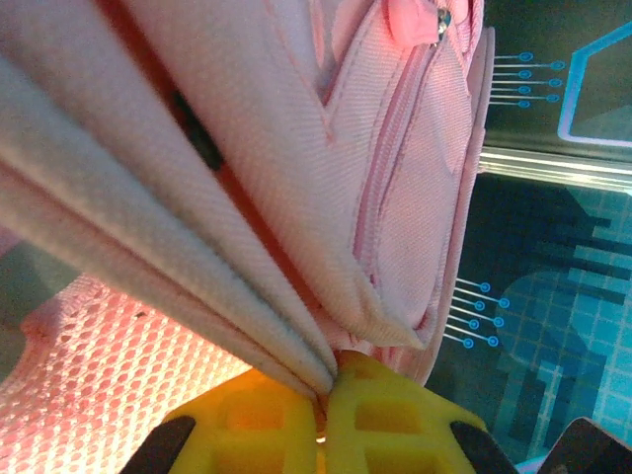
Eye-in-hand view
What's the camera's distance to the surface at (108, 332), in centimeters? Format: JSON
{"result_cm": 7.9}
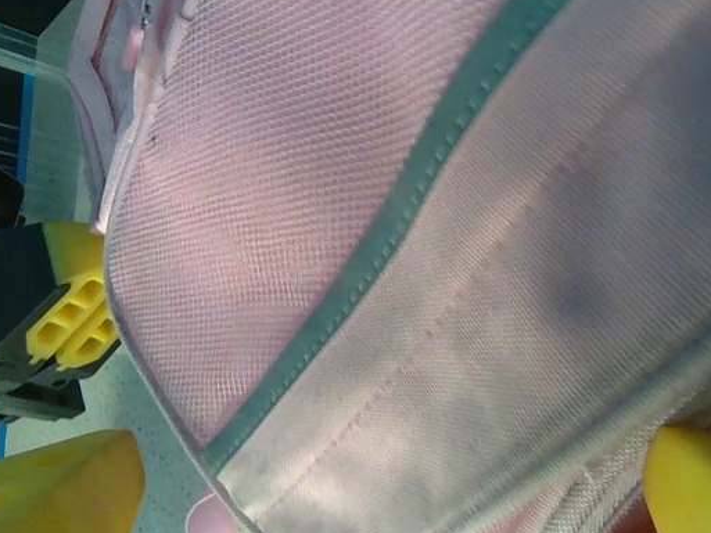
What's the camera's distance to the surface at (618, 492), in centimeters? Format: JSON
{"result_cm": 9.6}
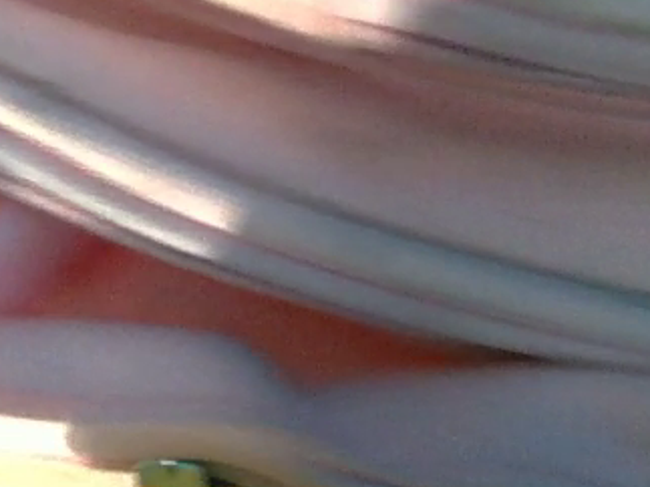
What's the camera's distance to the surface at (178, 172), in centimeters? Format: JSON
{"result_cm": 7.4}
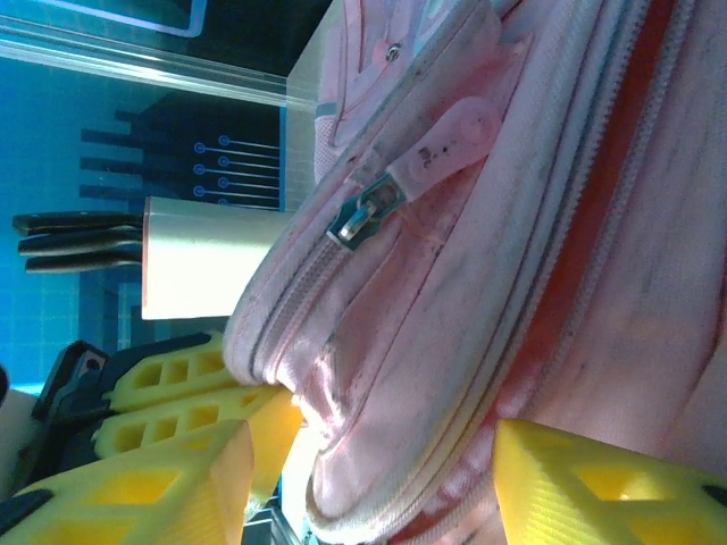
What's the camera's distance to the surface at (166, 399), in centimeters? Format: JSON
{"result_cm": 14.6}
